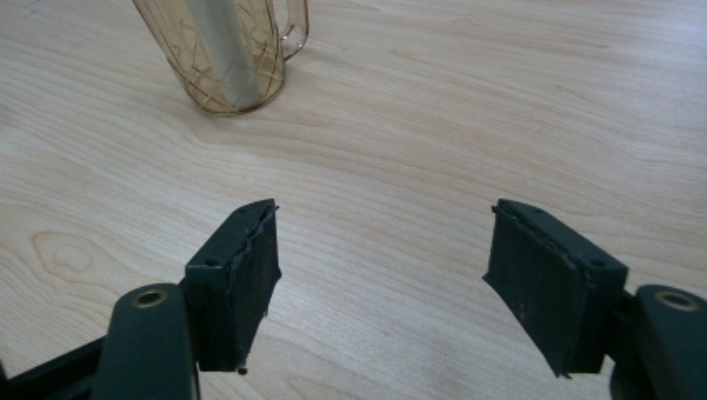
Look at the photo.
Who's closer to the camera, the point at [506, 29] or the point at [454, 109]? In the comparison between the point at [506, 29] and the point at [454, 109], the closer to the camera is the point at [454, 109].
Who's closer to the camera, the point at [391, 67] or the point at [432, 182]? In the comparison between the point at [391, 67] and the point at [432, 182], the closer to the camera is the point at [432, 182].
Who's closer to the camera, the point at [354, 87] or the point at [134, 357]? In the comparison between the point at [354, 87] and the point at [134, 357], the closer to the camera is the point at [134, 357].
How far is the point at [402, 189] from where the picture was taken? The range from the camera to the point at [402, 189] is 19.7 cm.
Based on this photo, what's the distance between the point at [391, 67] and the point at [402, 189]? distance from the point at [391, 67] to the point at [402, 189] is roughly 10.9 cm
